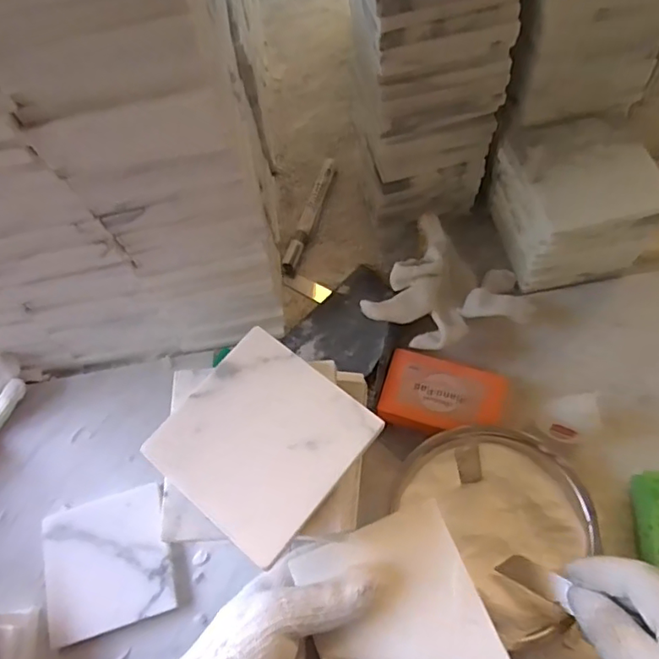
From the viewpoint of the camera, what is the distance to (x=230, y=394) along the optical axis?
1.077 feet

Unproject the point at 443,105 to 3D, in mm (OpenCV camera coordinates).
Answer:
(90, -176, 435)

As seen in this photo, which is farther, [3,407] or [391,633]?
[3,407]

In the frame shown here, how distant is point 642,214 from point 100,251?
0.415 m

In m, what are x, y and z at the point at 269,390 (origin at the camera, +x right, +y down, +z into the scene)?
(-0.036, 0.036, 0.327)

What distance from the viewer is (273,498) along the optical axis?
302mm

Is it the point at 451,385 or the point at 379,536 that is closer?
the point at 379,536

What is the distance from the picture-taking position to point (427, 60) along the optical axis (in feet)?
1.308

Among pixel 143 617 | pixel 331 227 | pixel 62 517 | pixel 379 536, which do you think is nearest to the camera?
pixel 379 536

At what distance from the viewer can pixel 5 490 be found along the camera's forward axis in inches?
19.51

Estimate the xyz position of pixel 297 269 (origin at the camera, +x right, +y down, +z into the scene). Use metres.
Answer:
(-0.033, -0.063, 0.584)

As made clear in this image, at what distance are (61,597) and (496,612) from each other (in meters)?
0.337

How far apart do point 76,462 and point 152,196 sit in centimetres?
27.1

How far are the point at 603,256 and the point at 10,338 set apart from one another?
53.4 cm

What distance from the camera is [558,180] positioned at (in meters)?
0.441

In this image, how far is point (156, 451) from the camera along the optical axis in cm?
32.1

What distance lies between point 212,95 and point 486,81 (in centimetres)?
22.3

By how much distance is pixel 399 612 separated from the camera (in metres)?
0.324

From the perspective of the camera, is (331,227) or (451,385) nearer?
(451,385)

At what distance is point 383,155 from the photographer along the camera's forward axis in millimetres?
476

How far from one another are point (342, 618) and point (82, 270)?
0.300m

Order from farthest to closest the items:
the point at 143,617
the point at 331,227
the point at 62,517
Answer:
the point at 331,227
the point at 62,517
the point at 143,617

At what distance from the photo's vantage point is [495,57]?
0.407 metres
